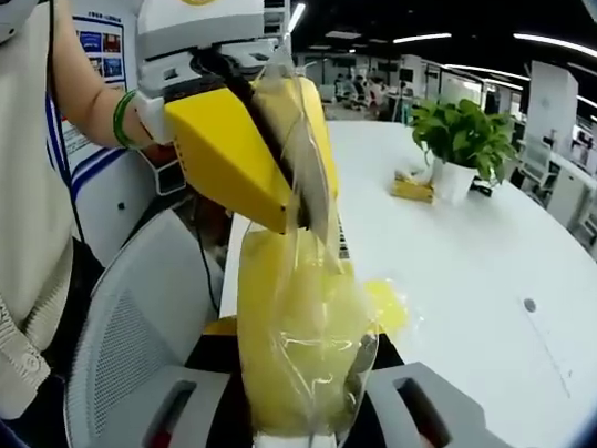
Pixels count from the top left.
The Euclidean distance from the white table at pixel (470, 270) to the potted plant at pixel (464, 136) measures 32.2 centimetres.
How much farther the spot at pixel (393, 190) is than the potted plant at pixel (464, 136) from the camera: 20.0 centimetres.
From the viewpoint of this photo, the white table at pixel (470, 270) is 39.5 centimetres away.
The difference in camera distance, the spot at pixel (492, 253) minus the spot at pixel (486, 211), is -14.9 centimetres.
